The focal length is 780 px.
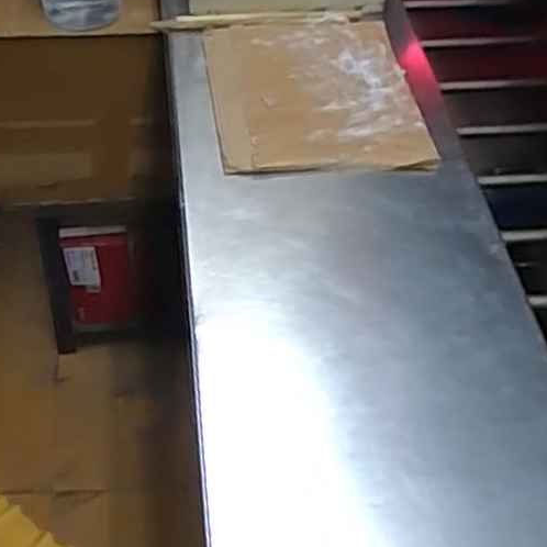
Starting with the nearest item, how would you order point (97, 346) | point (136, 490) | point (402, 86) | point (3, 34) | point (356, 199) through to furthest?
point (356, 199)
point (402, 86)
point (3, 34)
point (136, 490)
point (97, 346)

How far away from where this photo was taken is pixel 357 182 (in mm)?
639

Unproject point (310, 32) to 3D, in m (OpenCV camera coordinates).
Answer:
(0.035, -0.232, 0.754)

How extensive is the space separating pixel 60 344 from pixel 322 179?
0.934 meters

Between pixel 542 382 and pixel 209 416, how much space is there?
217 mm

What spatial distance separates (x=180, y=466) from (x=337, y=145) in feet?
2.581

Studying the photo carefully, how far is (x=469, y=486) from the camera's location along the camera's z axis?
488mm

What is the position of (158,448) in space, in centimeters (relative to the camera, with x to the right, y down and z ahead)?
(-19.2, 29.0, 130.5)

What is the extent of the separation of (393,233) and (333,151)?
0.305ft

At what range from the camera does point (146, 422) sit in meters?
1.336

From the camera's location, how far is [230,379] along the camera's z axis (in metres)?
0.522

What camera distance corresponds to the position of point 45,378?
139.0 centimetres

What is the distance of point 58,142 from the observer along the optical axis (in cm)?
100.3

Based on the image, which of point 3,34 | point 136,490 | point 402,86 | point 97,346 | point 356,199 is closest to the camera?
point 356,199

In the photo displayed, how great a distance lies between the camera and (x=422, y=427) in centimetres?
50.7

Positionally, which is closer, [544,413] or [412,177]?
[544,413]

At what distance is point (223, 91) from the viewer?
2.288 feet

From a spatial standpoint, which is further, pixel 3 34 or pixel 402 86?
pixel 3 34

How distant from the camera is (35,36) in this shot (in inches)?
33.86

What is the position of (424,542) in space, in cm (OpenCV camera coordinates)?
(8.2, 14.9, 46.6)

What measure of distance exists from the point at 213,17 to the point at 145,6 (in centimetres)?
19.5

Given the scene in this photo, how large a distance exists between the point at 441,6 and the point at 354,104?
28.1 centimetres

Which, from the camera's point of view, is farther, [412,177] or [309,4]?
[309,4]
